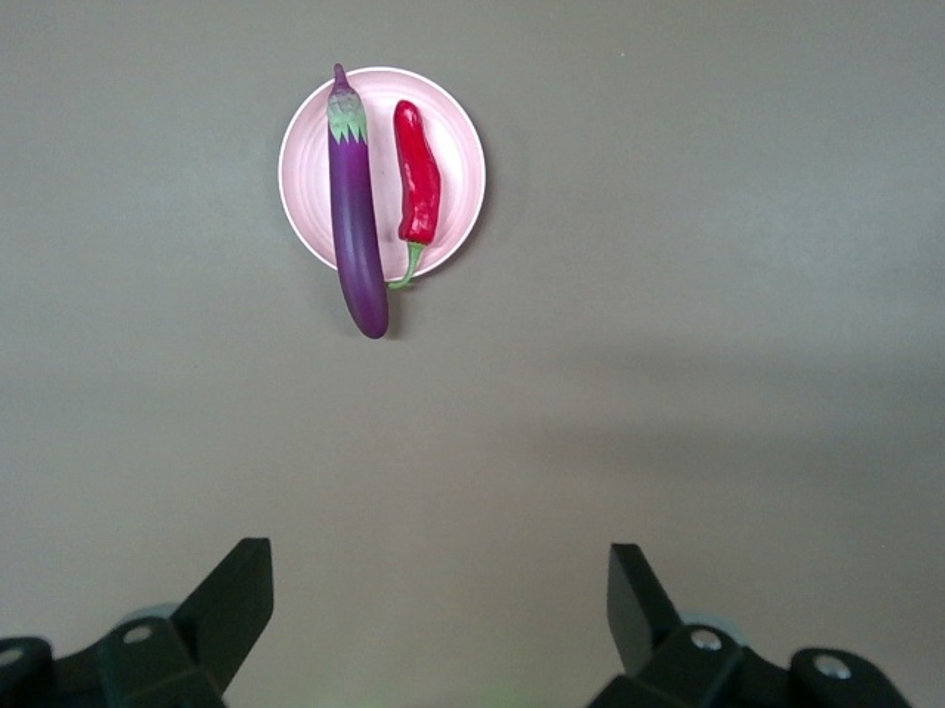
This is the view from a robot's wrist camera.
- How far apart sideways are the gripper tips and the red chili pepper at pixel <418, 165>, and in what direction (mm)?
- left 45mm
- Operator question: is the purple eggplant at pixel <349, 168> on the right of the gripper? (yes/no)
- no
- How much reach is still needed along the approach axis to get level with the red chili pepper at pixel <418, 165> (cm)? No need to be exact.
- 39cm
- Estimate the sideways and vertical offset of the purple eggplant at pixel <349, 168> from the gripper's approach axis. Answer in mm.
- left 105mm, then up 203mm
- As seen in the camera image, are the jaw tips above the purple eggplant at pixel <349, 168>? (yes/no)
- no
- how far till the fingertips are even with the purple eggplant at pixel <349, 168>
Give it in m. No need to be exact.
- 0.37m
